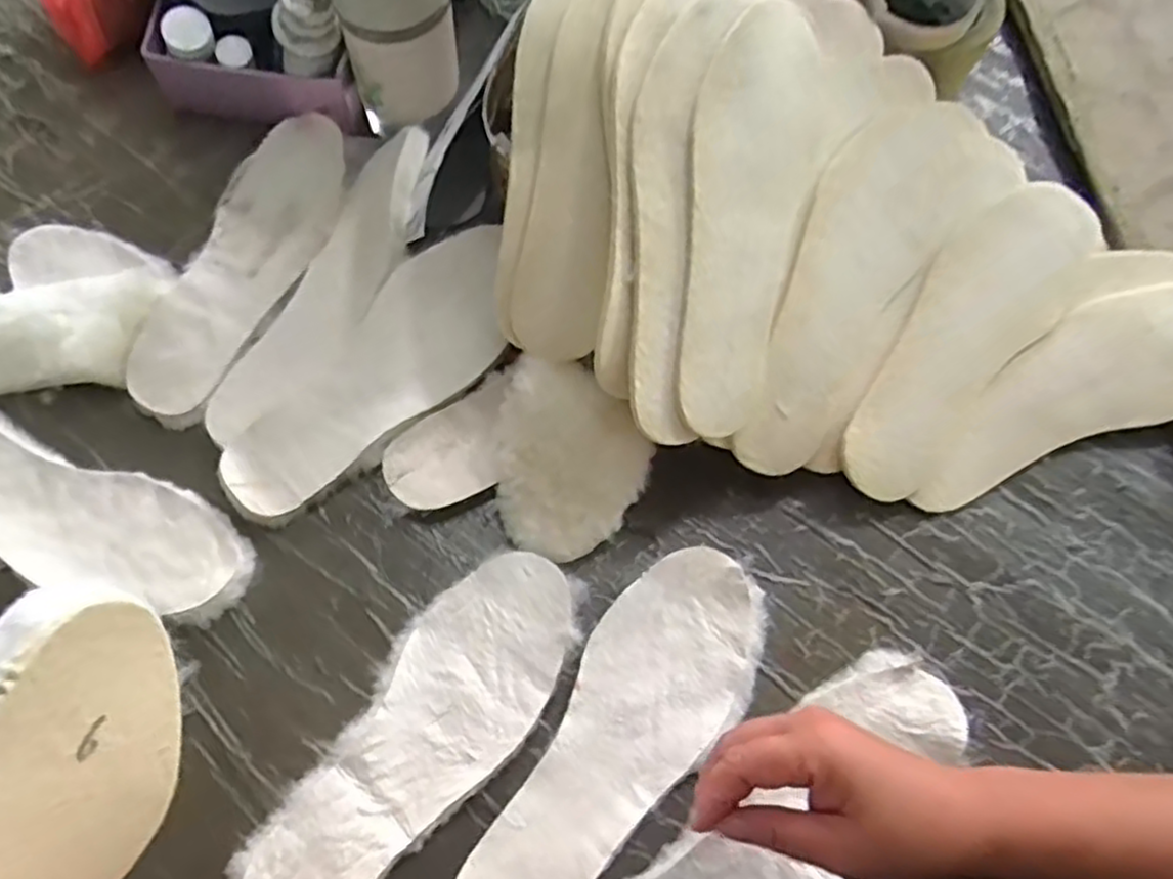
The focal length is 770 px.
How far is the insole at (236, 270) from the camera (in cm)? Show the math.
Endpoints: (334, 123), (142, 410)
Actual size ≈ 26.6 cm
Size in pixels = √((334 - 142)² + (410 - 123)²) = 345 px
Distance = focal length · actual size / size in pixels = 770 · 26.6 / 345 = 59.4 cm
